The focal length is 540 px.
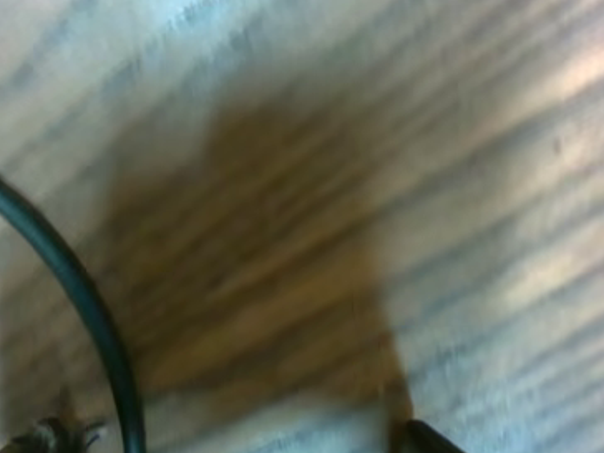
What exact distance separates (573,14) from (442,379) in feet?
0.20

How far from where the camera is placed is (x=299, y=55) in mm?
84

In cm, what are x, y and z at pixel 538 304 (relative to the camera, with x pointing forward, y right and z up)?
(9.6, 4.0, -1.3)

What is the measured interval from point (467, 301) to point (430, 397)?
19 mm

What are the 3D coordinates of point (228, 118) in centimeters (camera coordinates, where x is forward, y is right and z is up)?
(8.5, -1.2, 1.7)

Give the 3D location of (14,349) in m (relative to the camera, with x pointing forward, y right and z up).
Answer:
(0.088, -0.050, -0.021)

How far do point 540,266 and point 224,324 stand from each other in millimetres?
54

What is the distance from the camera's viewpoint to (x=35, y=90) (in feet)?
0.27

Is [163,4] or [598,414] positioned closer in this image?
[163,4]

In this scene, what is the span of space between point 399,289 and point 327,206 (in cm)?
1.9

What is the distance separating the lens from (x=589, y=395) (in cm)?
10.0

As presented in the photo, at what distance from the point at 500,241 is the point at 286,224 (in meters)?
0.04

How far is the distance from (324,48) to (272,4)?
0.01 meters

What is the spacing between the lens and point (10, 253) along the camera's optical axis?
85 mm

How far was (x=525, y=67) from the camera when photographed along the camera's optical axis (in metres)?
0.09

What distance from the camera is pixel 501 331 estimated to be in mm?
96

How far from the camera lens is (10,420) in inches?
3.57

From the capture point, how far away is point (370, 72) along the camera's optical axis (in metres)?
0.09

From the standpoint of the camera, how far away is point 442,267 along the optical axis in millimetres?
93
